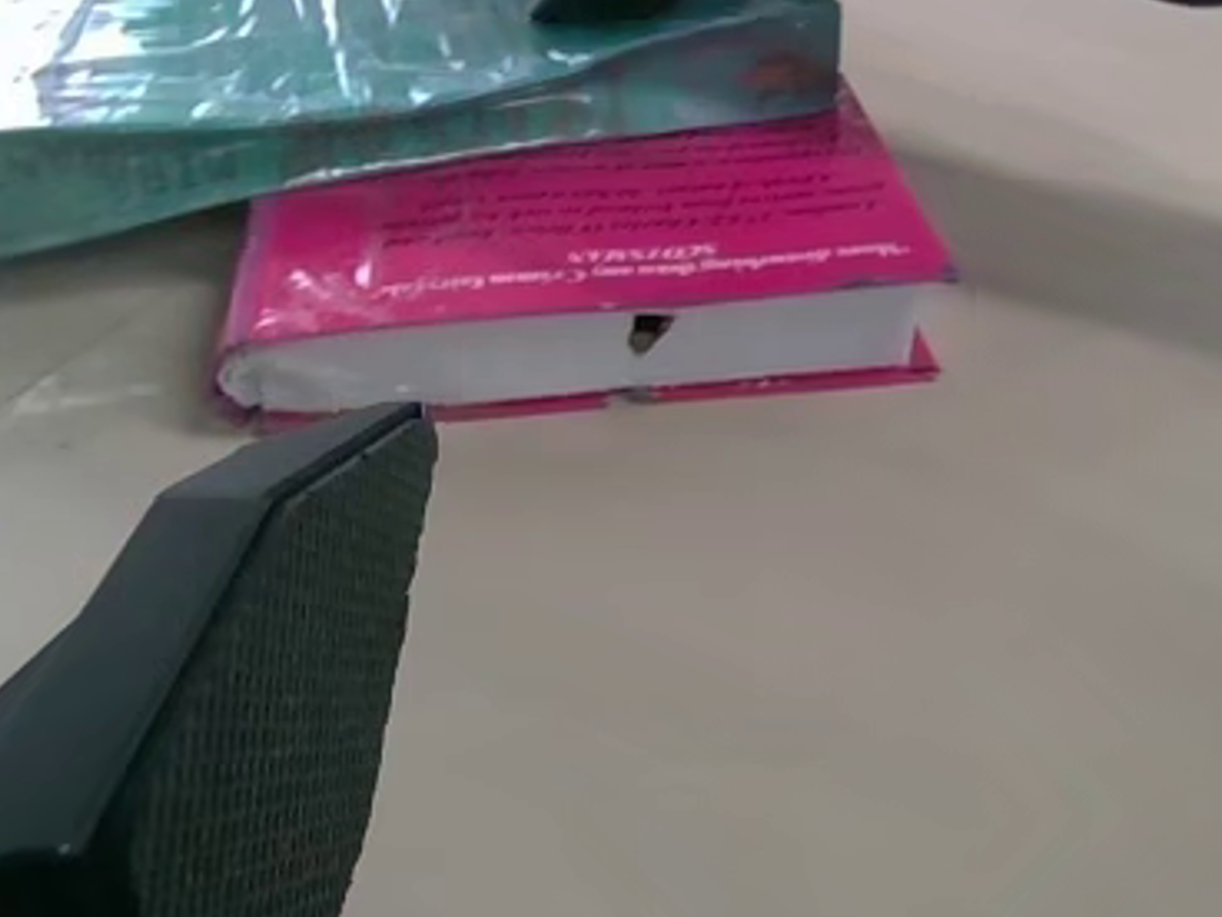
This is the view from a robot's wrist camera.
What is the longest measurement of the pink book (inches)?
It comes to about 6.1 inches.

